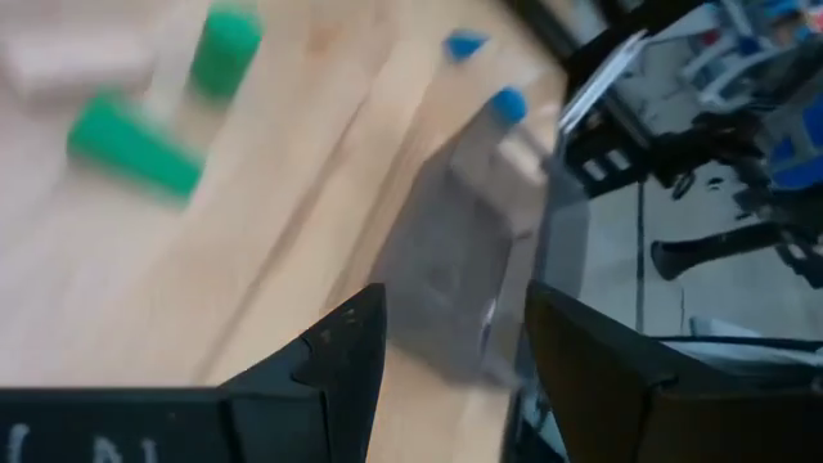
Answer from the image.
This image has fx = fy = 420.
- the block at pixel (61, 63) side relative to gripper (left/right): left
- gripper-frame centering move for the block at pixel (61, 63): 19.3 cm to the left / 6.6 cm up
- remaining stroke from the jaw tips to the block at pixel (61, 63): 13.3 cm
